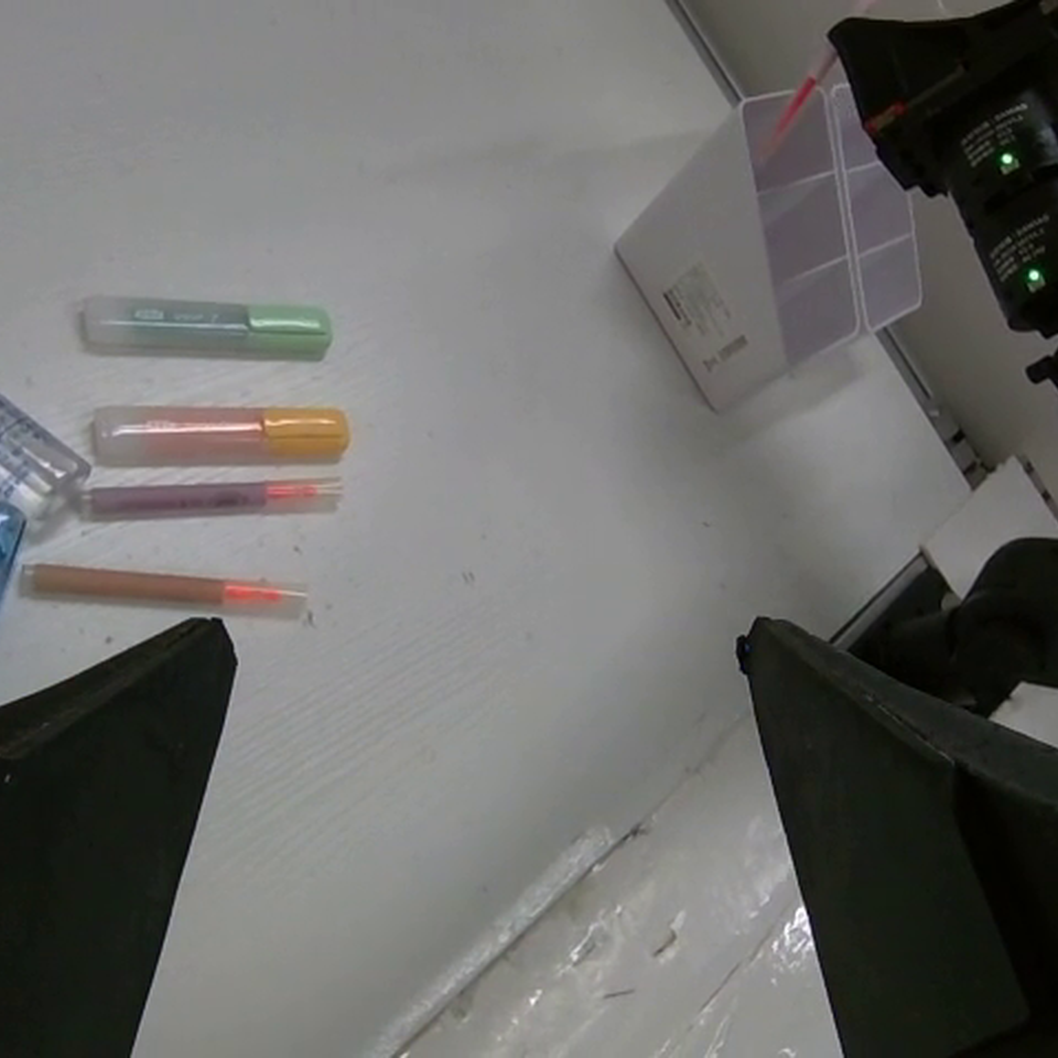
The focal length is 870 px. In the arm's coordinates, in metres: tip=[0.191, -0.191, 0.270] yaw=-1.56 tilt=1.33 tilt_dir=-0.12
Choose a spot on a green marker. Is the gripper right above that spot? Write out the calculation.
Green marker: at (287, 331)
Going straight down, the gripper lands at: (216, 797)
Offset right in the picture ~ 0.001 m
Offset up in the picture ~ 0.226 m
Picture right, in the arm's axes = (cos(yaw), sin(yaw)) = (cos(-1.56), sin(-1.56)) = (0.011, -1.000)
Picture up, in the arm's axes = (-sin(yaw), cos(yaw)) = (1.000, 0.011)
Move = offset right * picture right + offset up * picture up = 0.001 * (0.011, -1.000) + 0.226 * (1.000, 0.011) = (0.226, 0.001) m
Goal = tip + move = (0.191, -0.191) + (0.226, 0.001) = (0.417, -0.190) m
Length of the move = sqrt(0.226**2 + 0.001**2) = 0.226 m
Lined up (within 0.02 m)? 0.226 >= 0.02, so no
